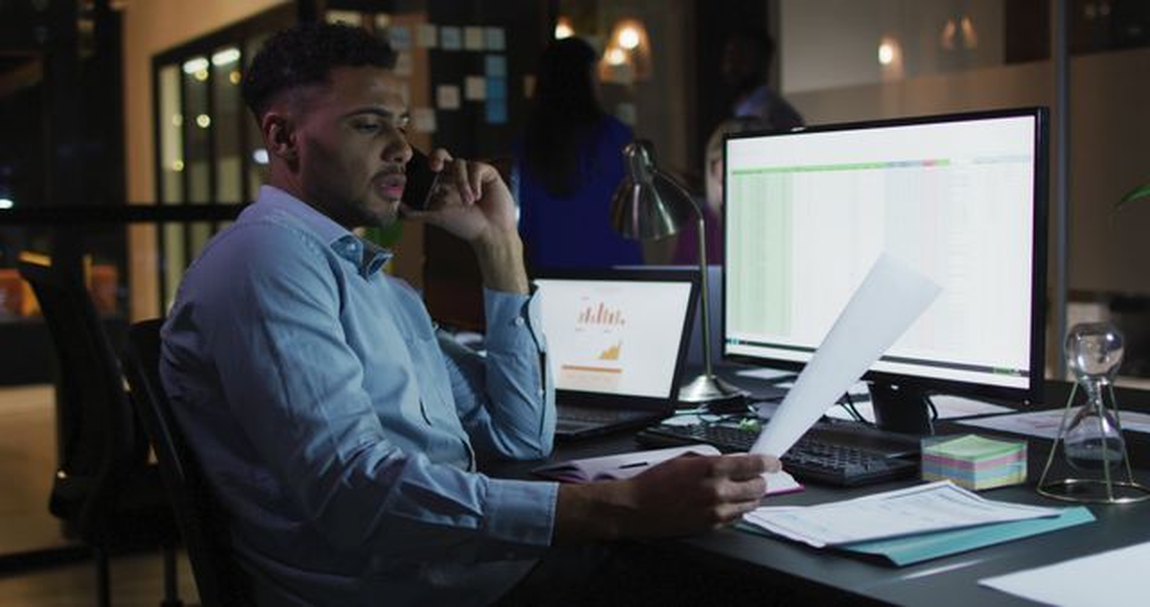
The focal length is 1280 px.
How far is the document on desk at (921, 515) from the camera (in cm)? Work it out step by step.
Endpoints: (744, 521), (1058, 511)
Real size ≈ 32.3 cm
Apparent size = √((1058 − 744)² + (521 − 511)²) = 314 px
Distance from the camera = focal length × real size ÷ apparent size = 1280 × 32.3 ÷ 314 = 131.7 cm
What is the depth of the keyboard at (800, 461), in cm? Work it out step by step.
Endpoints: (660, 425), (907, 479)
Real size ≈ 31.5 cm
Apparent size = √((907 − 660)² + (479 − 425)²) = 253 px
Distance from the camera = focal length × real size ÷ apparent size = 1280 × 31.5 ÷ 253 = 159.4 cm
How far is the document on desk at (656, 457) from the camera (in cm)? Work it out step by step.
Endpoints: (536, 471), (802, 486)
Real size ≈ 33.1 cm
Apparent size = √((802 − 536)² + (486 − 471)²) = 266 px
Distance from the camera = focal length × real size ÷ apparent size = 1280 × 33.1 ÷ 266 = 159.3 cm
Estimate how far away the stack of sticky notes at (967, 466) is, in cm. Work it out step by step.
Endpoints: (920, 462), (1027, 462)
Real size ≈ 12.5 cm
Apparent size = 1027 − 920 = 107 px
Distance from the camera = focal length × real size ÷ apparent size = 1280 × 12.5 ÷ 107 = 149.5 cm
